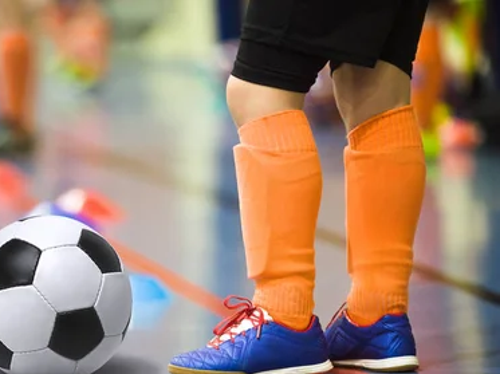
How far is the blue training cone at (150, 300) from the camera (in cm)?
556.6
